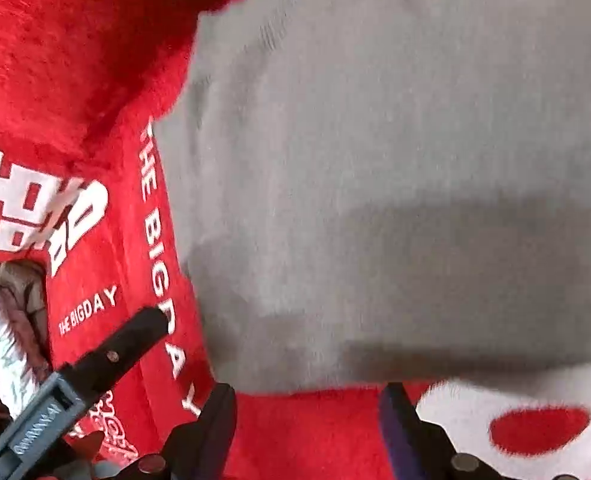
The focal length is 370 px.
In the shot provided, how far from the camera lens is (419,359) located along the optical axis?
0.484ft

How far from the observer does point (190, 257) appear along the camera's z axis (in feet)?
0.809

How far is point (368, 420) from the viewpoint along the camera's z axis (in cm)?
16.7

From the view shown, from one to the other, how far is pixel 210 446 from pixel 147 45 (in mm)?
315

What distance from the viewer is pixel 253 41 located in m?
0.213

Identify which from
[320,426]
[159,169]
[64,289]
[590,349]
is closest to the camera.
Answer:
[590,349]

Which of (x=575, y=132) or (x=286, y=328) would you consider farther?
(x=286, y=328)

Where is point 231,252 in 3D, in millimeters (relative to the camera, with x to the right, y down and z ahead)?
(-39, 7, 225)

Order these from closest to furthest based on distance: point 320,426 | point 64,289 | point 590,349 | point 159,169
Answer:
point 590,349
point 320,426
point 159,169
point 64,289

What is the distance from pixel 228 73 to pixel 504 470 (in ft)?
0.878

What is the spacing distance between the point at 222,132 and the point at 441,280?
6.28 inches

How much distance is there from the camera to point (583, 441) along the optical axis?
94 millimetres

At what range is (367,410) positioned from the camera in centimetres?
16.7

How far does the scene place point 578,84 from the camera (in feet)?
0.336

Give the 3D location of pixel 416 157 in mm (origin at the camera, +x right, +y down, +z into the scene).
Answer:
(52, -37, 152)

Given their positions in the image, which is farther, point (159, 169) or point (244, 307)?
point (159, 169)

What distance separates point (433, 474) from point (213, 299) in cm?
18.8

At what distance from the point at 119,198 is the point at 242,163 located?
10.65 inches

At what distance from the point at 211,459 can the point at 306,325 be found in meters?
0.114

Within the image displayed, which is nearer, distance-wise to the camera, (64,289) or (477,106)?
(477,106)

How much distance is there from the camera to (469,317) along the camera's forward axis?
0.438ft

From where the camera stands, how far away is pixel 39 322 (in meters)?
0.684

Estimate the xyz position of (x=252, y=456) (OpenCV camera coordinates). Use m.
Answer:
(-0.033, 0.155, 0.233)
